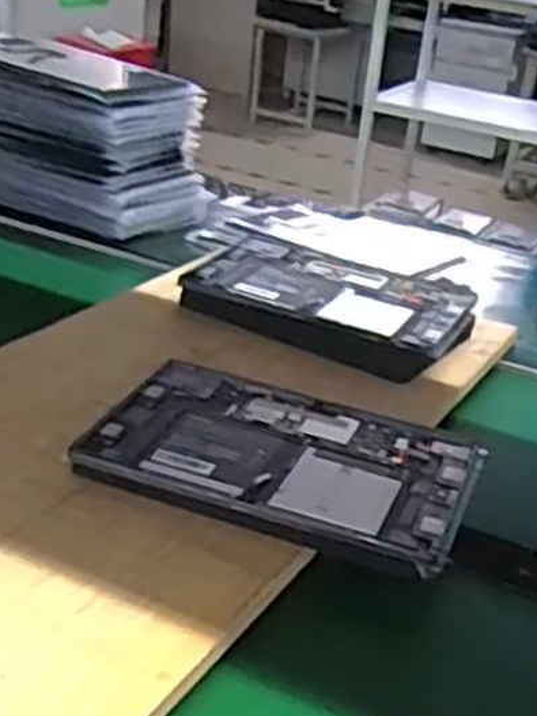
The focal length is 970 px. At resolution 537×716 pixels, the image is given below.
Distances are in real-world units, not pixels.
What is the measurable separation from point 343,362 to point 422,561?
11.22 inches

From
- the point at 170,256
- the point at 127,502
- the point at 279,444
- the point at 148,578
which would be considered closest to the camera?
the point at 148,578

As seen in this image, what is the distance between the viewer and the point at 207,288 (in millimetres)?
924

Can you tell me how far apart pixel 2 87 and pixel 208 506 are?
2.285 feet

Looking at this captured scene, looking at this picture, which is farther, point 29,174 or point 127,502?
point 29,174

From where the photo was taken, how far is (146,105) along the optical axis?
1.102 meters

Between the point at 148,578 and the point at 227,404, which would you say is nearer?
the point at 148,578

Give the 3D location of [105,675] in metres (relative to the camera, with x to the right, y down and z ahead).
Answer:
(-0.085, 0.164, 0.490)

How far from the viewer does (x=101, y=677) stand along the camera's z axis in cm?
48.9

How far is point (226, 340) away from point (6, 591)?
0.363 m

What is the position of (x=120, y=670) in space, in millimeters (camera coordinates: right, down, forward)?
(-77, 163, 493)

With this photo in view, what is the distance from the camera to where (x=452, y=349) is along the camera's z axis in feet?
2.936

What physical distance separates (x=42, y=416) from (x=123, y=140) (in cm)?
45.9

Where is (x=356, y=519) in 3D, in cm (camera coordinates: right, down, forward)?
(5.7, 10.4, 61.6)

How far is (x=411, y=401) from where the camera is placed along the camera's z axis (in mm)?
799

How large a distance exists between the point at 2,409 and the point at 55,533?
0.499ft

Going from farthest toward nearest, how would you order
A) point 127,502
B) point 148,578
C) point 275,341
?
1. point 275,341
2. point 127,502
3. point 148,578

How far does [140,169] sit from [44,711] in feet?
2.512

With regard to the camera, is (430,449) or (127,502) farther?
(430,449)

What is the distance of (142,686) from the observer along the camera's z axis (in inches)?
19.09

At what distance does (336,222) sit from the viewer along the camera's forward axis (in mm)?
1316

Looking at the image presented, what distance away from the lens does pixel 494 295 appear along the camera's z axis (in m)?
1.154

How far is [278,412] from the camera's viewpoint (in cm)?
73.1
